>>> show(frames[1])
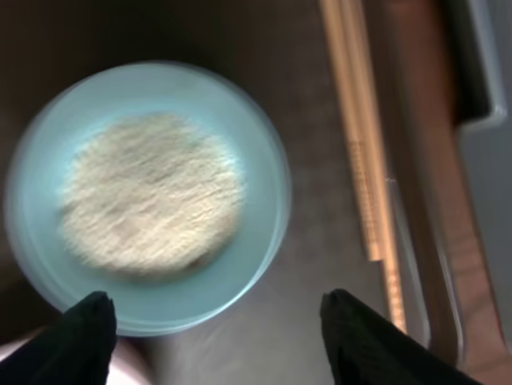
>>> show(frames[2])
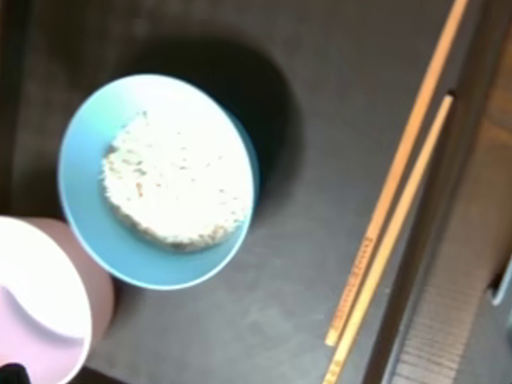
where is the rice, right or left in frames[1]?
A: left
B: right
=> A: left
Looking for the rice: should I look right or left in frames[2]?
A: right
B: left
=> B: left
